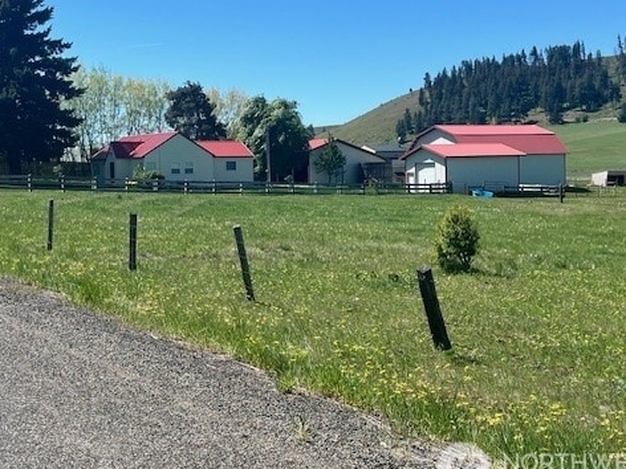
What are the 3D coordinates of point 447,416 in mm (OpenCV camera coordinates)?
(940, 1277, 5101)

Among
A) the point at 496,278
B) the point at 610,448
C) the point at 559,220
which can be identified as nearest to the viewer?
the point at 610,448

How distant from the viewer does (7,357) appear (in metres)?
6.53

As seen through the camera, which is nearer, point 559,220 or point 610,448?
point 610,448

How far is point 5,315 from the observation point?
835cm

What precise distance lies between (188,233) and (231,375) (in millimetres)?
15200

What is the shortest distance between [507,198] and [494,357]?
53380mm

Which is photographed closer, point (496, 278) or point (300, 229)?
point (496, 278)

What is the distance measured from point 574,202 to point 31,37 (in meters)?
45.4

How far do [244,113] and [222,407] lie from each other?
73.7 meters

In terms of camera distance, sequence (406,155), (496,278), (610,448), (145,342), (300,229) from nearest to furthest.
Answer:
1. (610,448)
2. (145,342)
3. (496,278)
4. (300,229)
5. (406,155)

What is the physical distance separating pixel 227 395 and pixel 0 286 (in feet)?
20.4

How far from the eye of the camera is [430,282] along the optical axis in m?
7.62

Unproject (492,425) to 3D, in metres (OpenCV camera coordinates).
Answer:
(1.20, 1.28, 4.88)

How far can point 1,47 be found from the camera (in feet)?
193

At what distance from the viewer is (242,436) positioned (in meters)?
4.71

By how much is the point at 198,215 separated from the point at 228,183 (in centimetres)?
2587

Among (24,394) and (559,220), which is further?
(559,220)

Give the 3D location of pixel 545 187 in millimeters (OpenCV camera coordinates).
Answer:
(20487, -4175, 64057)

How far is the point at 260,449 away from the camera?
4.49 m

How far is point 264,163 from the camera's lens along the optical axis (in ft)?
247

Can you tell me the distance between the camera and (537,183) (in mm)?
70971

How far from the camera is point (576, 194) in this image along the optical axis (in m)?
62.9
